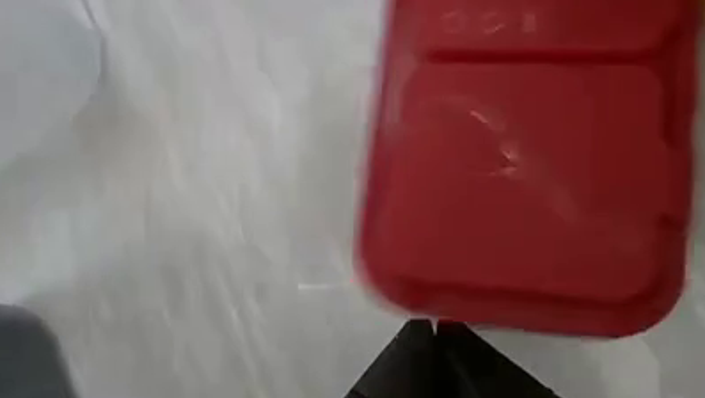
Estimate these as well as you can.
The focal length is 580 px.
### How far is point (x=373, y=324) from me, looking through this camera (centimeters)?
I'd say 16.4 centimeters.

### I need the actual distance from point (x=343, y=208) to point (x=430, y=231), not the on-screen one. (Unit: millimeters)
It's about 96 millimeters.

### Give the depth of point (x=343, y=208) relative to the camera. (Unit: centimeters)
The depth is 17.5 centimeters.

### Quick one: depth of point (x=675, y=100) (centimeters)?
Approximately 7.8 centimeters.

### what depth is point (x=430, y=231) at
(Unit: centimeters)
The depth is 8.0 centimeters.

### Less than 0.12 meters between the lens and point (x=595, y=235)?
yes

